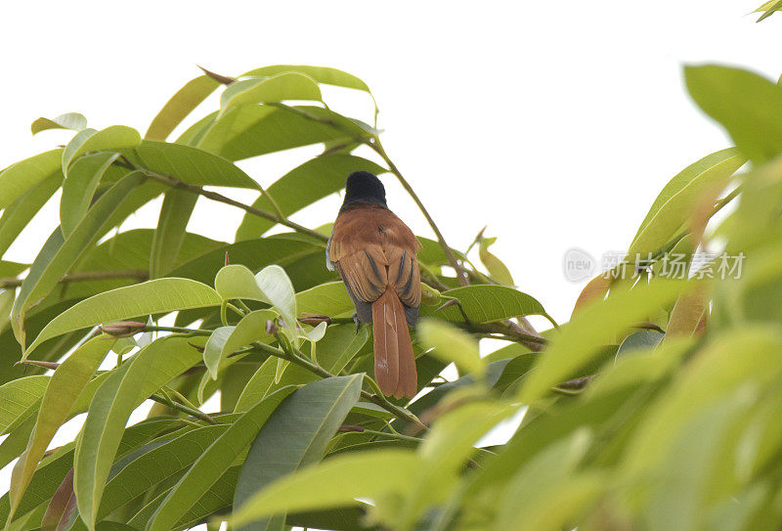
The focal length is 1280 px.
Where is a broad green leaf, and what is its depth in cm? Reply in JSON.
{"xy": [131, 305], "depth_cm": 98.1}
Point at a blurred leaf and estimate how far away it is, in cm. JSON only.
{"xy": [58, 408], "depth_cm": 99.4}
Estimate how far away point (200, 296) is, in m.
0.973
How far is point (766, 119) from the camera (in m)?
0.621
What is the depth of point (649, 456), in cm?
57.2
